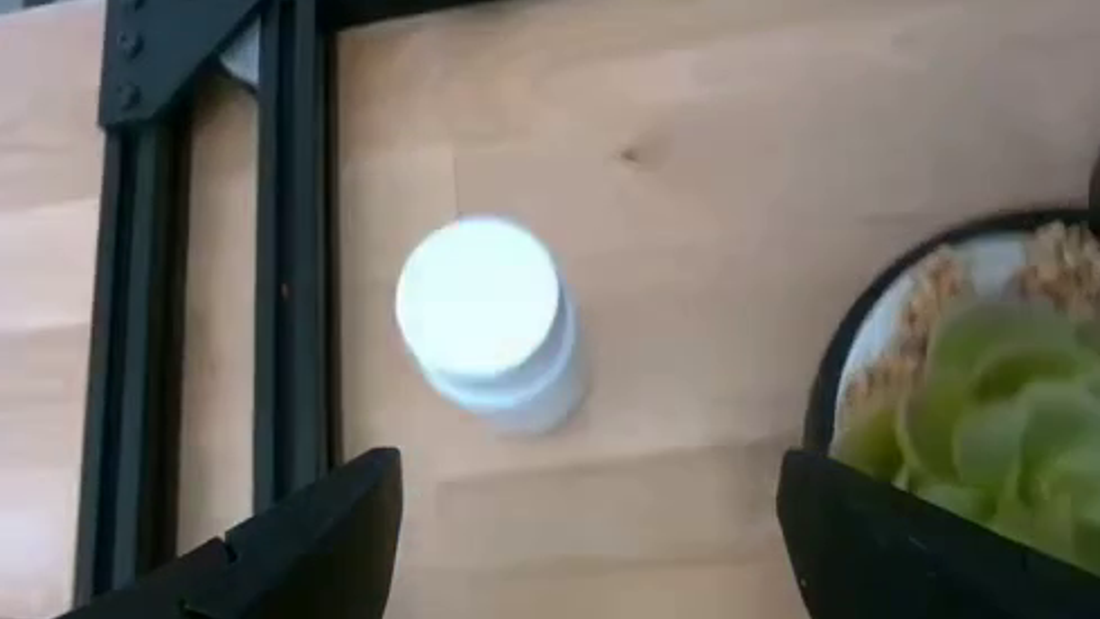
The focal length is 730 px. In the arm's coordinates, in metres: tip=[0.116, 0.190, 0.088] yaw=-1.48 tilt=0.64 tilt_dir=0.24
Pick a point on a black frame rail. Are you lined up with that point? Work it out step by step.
Black frame rail: pixel (298, 210)
Spot straight below the gripper: (579, 518)
Gap right in the image ≈ -0.081 m
Gap up in the image ≈ 0.090 m
Image right, in the arm's axes = (cos(yaw), sin(yaw)) = (cos(-1.48), sin(-1.48)) = (0.091, -0.996)
Image up, in the arm's axes = (-sin(yaw), cos(yaw)) = (0.996, 0.091)
Move = gap right × image right + gap up × image up = -0.081 × (0.091, -0.996) + 0.090 × (0.996, 0.091) = (0.082, 0.089) m
New position = tip + move = (0.116, 0.190) + (0.082, 0.089) = (0.198, 0.279) m
Distance to move = √(0.082² + 0.089²) = 0.121 m
Lined up (within 0.02 m)? 0.121 ≥ 0.02, so no
